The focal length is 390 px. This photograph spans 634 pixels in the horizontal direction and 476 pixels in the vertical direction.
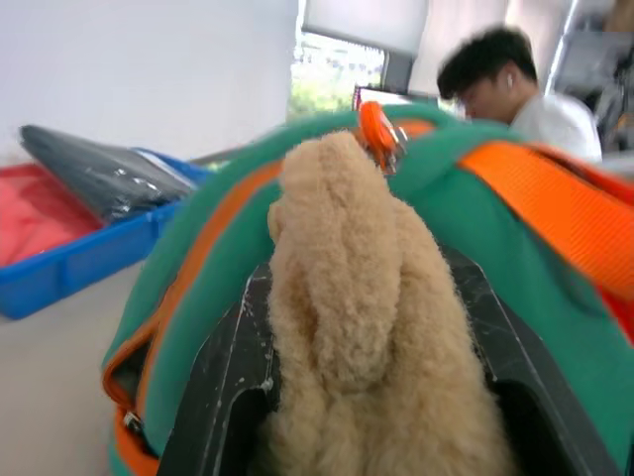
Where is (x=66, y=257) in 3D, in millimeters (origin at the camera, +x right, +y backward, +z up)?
(-252, -391, -18)

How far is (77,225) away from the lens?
1.490 ft

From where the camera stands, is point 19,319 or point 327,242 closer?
point 327,242

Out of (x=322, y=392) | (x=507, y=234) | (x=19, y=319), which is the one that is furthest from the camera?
(x=19, y=319)

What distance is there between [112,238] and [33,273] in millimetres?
83

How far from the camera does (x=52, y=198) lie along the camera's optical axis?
47.1 cm

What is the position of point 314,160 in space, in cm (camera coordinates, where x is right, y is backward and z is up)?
(0.0, -7.2, 1.5)

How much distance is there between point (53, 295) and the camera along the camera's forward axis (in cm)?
40.2

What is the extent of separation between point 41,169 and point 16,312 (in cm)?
20.3

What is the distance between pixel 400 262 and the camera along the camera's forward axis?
0.066 m

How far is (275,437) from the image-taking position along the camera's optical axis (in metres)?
0.060

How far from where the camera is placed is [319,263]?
0.063 m

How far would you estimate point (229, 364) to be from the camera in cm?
6.1

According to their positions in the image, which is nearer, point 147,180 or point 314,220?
point 314,220

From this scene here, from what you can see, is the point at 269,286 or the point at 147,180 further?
the point at 147,180

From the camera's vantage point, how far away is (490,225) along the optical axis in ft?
0.322

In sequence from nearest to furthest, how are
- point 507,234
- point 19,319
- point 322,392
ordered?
point 322,392
point 507,234
point 19,319

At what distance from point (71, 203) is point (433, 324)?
20.68 inches

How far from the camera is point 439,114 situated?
0.412ft

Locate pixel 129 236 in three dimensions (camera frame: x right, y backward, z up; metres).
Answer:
(-0.218, -0.454, 0.004)

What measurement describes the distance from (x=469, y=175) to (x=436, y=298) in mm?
52

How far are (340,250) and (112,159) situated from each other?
0.536 meters

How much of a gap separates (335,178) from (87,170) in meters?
0.485
